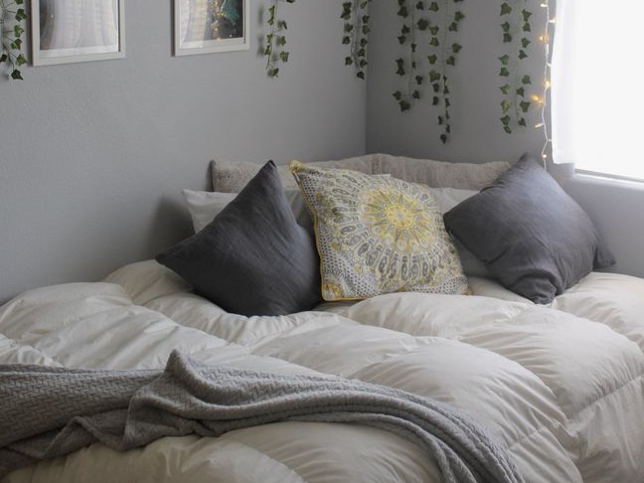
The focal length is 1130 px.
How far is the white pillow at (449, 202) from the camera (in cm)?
398.8
